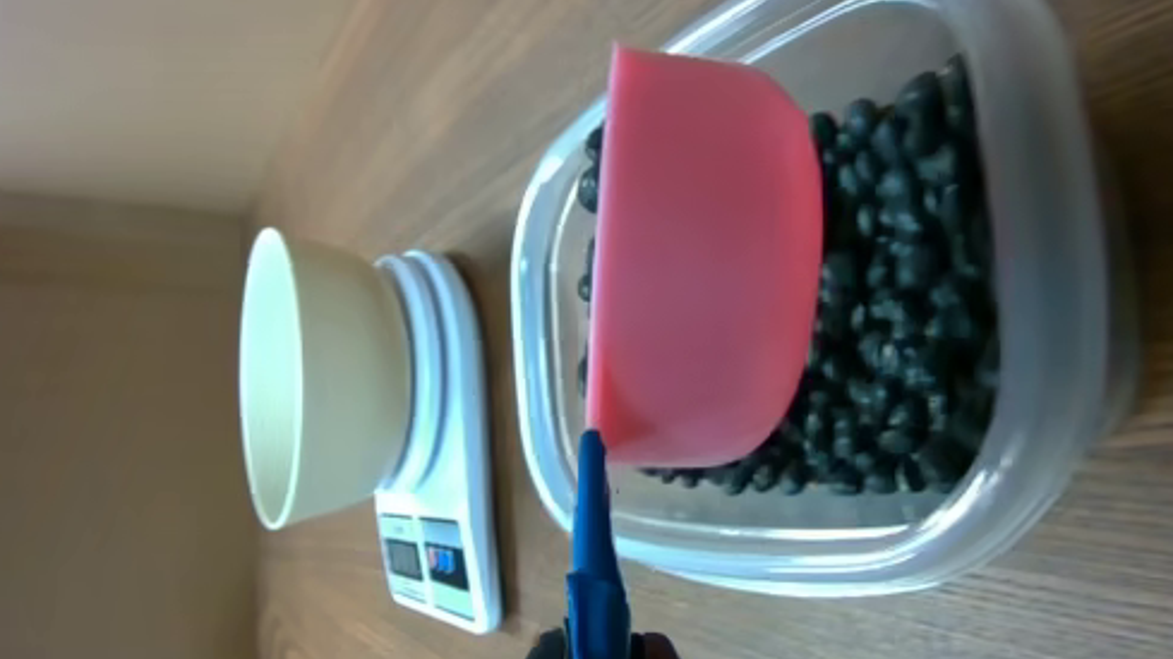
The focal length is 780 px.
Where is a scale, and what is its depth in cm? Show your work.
Position in the image: (432, 494)
Opposite edges: (417, 252), (442, 620)
Apparent span = sqrt((442 - 417)^2 + (620 - 252)^2) = 369 px
Real span ≈ 21.3 cm
Distance = focal length * real span / apparent span = 780 * 21.3 / 369 = 45.0 cm
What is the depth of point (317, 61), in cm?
73.0
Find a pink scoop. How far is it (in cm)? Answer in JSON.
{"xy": [708, 219], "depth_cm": 12.7}
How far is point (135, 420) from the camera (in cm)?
103.6
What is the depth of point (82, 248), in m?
1.018
